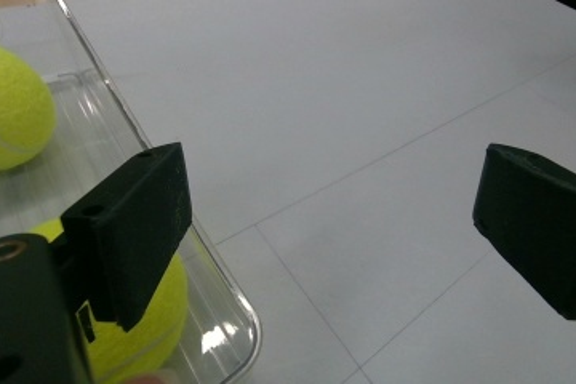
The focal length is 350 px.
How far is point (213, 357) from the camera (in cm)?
15.4
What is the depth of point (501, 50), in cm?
37.7
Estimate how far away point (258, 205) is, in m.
0.206
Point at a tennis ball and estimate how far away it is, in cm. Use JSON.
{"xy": [12, 101], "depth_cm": 16.7}
